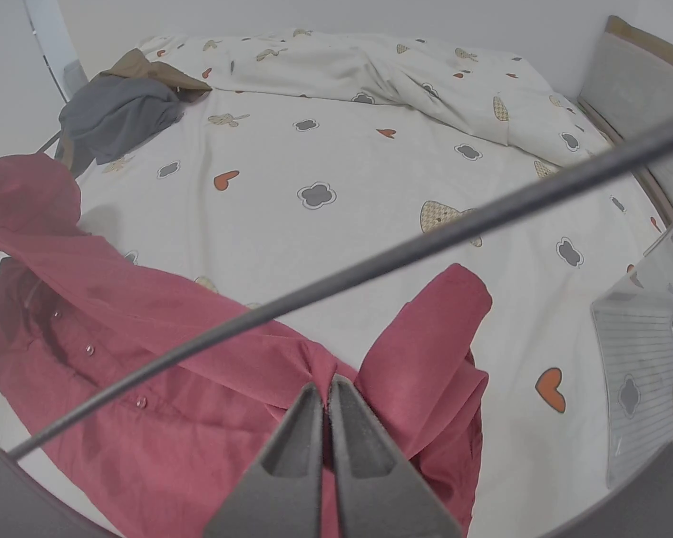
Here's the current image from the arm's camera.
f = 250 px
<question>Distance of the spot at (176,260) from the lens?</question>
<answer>0.244 m</answer>
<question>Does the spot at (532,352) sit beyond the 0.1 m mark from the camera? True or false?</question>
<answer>true</answer>
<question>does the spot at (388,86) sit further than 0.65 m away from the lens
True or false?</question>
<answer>false</answer>
